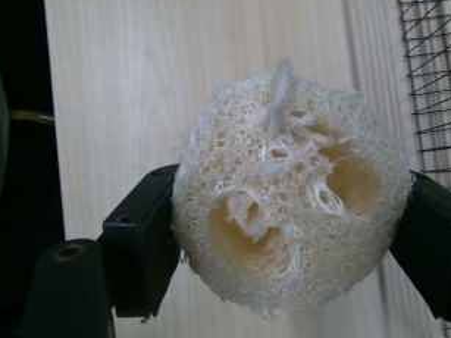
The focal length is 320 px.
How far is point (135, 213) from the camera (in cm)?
6.9
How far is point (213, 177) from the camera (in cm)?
6.5
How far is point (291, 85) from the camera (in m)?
0.06
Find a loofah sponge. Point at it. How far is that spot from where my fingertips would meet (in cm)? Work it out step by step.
Where the fingertips would meet: pixel (277, 180), depth ≈ 11.2 cm
Loofah sponge: pixel (290, 193), depth ≈ 6.6 cm
Forward = object depth - fingertip depth = 6.6 - 11.2 = -4.6 cm
Right of the fingertips ≈ -0.1 cm
Down from the fingertips ≈ 0.0 cm
Distance = √(forward² + right² + down²) = √((-4.6)² + (-0.1)² + 0.0²) = 4.6 cm
